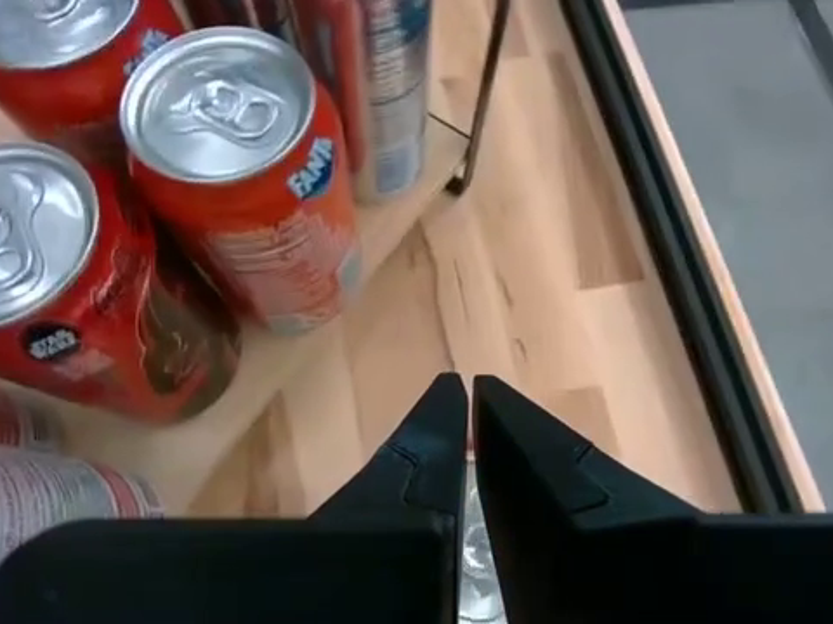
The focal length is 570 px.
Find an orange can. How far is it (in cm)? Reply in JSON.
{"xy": [229, 120], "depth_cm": 15.9}
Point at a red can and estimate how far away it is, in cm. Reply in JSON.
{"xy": [33, 278], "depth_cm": 13.8}
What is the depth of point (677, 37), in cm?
154.0
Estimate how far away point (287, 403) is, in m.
0.30
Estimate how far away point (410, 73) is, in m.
0.21
